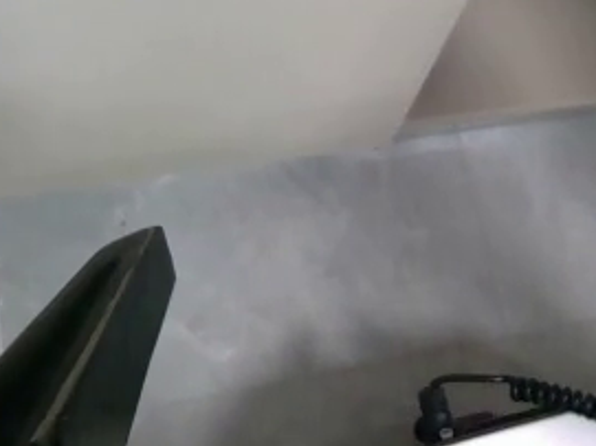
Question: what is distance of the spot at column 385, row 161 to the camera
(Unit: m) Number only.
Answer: 0.845

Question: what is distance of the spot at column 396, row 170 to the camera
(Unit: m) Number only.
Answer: 0.842

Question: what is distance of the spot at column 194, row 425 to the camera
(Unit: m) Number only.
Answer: 0.738

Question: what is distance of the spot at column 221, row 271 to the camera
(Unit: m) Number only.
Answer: 0.786

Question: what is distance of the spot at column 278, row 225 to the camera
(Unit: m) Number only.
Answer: 0.807

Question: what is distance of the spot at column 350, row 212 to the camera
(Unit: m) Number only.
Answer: 0.822

